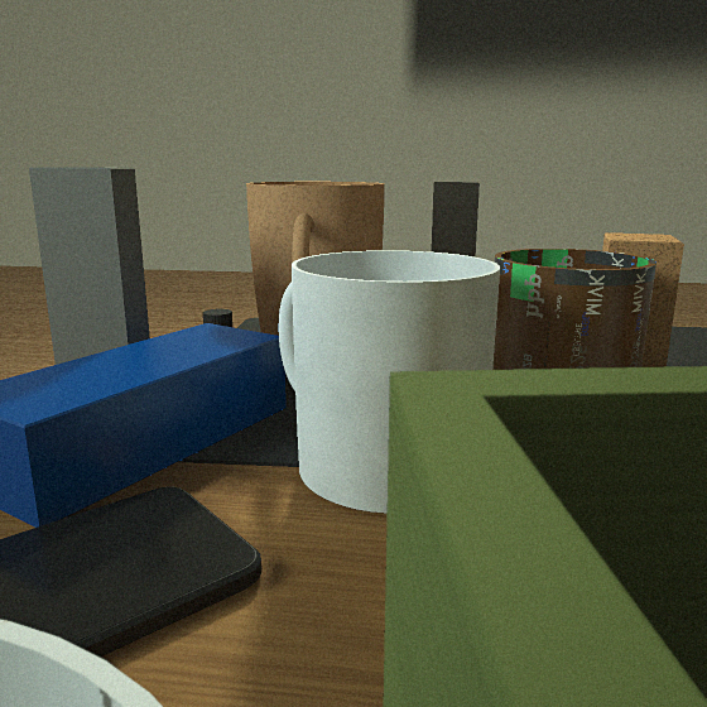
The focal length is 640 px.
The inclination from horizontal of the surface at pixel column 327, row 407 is 89 deg.
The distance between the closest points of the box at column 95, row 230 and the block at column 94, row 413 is 2 cm.
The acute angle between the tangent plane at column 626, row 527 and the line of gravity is 0 deg.
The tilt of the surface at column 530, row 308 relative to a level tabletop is 90 deg.
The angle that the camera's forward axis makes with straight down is 74 deg.
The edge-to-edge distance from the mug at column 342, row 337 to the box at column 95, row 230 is 9 cm.
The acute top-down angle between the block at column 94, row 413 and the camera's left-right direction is 58 deg.
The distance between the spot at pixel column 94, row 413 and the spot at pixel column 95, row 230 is 14 cm.
